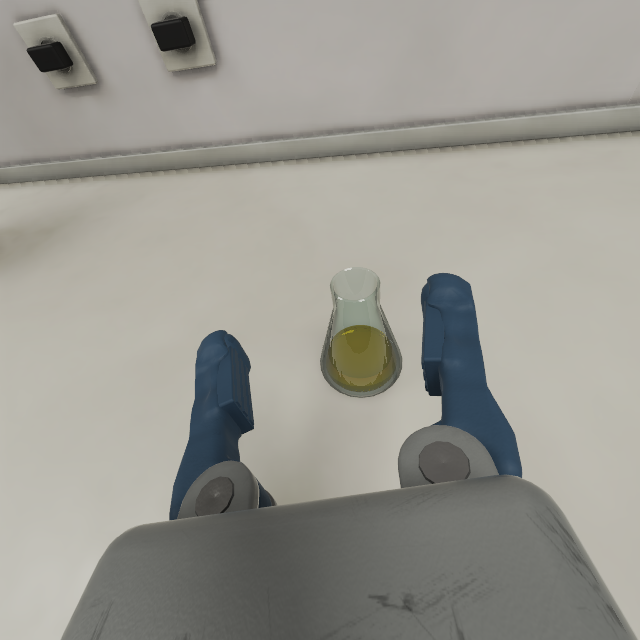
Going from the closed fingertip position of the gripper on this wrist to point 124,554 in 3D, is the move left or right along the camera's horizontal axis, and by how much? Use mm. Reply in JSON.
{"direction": "left", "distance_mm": 35}

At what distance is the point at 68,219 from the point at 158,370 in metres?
0.436

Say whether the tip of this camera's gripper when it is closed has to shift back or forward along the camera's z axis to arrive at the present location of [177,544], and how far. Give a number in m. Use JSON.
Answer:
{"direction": "back", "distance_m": 0.076}

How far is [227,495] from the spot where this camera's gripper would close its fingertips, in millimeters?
71

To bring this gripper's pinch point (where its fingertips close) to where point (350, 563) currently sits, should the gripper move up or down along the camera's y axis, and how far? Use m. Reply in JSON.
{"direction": "down", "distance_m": 0.029}

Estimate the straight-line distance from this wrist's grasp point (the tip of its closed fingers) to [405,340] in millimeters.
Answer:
176

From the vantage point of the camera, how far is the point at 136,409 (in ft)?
0.903

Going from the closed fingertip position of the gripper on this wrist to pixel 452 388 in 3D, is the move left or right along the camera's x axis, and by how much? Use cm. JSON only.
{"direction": "right", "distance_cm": 2.9}

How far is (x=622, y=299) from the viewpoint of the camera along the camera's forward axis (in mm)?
275

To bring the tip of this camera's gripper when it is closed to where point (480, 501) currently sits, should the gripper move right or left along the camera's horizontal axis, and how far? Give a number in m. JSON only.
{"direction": "right", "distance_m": 0.018}

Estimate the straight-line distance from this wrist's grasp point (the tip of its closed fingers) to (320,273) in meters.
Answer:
0.238

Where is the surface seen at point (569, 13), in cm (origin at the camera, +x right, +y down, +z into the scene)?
(31.1, -38.2, 37.8)

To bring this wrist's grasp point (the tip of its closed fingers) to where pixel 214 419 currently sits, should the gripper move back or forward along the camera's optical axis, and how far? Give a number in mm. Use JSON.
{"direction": "back", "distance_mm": 33}

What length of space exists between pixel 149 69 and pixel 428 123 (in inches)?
18.09

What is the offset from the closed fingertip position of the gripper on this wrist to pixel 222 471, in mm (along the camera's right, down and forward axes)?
(-27, 35, -50)

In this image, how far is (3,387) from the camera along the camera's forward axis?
31.4 centimetres

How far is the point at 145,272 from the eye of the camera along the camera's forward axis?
405 mm

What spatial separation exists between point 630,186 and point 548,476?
395mm

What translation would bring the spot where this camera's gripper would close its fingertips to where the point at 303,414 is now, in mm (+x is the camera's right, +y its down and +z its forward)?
(-17, 76, 127)

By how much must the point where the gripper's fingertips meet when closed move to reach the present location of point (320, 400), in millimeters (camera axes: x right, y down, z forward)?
(-3, 66, 133)
